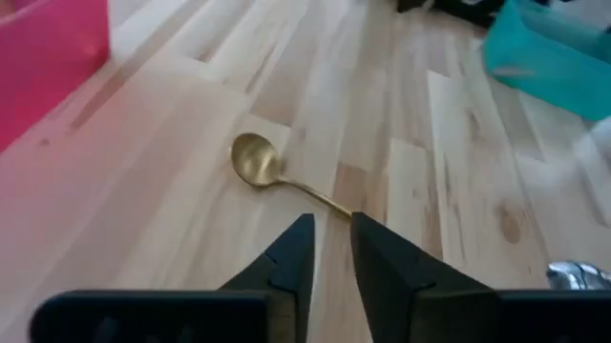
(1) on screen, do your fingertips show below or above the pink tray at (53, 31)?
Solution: below
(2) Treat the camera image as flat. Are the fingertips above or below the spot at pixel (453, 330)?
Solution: above
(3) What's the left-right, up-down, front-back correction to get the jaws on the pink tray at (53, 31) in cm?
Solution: 16.3 to the left / 7.3 up / 10.5 forward
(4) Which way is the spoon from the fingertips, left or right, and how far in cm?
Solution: 4.6 to the left
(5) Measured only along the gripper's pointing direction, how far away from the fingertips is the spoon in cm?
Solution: 10.7
